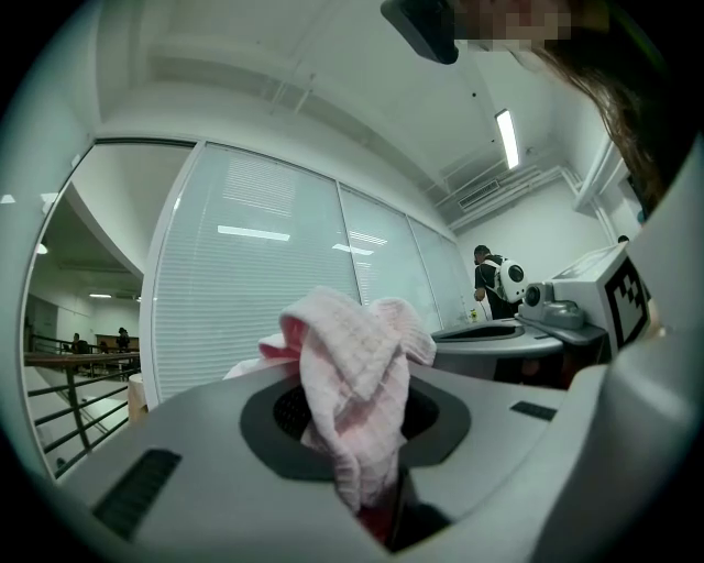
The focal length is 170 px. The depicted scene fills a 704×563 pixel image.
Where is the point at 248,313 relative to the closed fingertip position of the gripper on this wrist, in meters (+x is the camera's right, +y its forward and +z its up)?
(-0.457, 0.535, -0.095)

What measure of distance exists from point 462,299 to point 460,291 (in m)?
0.133

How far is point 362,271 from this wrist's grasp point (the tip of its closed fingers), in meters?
1.073

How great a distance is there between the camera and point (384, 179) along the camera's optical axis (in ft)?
6.784

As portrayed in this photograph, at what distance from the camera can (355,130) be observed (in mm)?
1827

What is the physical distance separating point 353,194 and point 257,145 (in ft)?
2.974

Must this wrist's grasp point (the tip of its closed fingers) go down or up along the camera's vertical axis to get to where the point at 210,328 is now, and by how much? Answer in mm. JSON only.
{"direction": "down", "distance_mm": 140}

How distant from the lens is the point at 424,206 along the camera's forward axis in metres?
2.765

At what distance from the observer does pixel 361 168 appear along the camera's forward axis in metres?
1.764

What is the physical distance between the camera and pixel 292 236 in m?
0.905

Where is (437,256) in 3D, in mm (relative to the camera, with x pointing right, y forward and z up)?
(1253, 2268, 339)

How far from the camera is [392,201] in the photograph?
75.19 inches

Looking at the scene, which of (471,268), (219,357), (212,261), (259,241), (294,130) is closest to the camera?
(219,357)

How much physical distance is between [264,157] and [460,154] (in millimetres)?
3163

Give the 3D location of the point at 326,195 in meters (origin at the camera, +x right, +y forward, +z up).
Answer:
(-0.200, 1.205, 0.662)

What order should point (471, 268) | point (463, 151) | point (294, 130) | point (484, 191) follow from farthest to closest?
point (471, 268)
point (484, 191)
point (463, 151)
point (294, 130)

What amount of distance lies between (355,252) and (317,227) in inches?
12.94

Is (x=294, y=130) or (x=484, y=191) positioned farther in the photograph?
(x=484, y=191)

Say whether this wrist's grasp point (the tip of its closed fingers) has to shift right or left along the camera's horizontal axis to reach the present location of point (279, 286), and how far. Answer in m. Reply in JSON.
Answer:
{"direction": "left", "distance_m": 0.360}

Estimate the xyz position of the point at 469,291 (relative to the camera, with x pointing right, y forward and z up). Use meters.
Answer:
(2.300, 2.861, -0.239)

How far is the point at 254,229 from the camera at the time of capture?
0.776 meters

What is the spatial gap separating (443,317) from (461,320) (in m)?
0.656

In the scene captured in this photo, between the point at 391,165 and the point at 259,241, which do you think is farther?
the point at 391,165

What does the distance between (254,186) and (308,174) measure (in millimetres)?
484

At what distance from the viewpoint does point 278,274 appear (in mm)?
791

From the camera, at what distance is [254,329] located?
2.103ft

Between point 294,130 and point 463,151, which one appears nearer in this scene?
point 294,130
